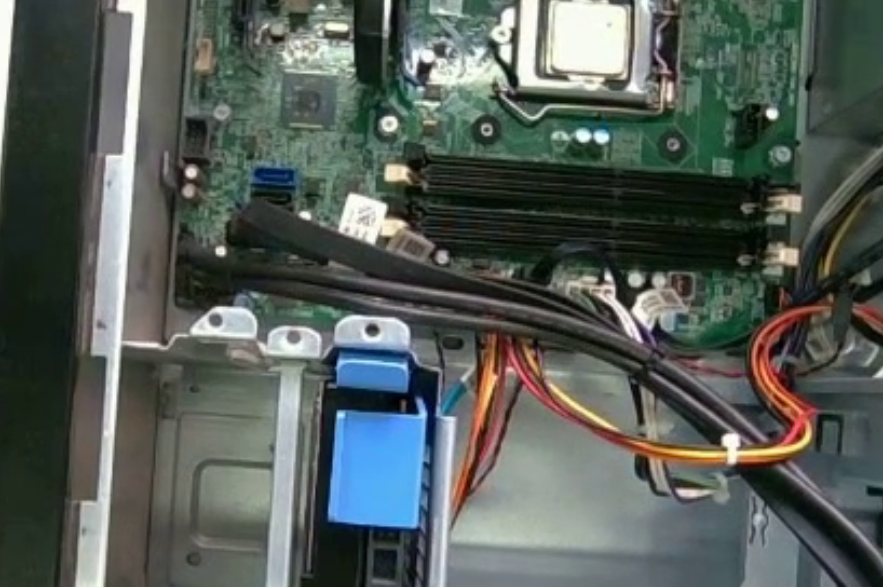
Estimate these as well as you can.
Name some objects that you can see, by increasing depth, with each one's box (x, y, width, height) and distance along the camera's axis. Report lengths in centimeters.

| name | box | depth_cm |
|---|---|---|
| blue plastic latch | [335, 350, 75, 43] | 19.1 |
| blue plastic latch | [328, 401, 99, 128] | 19.6 |

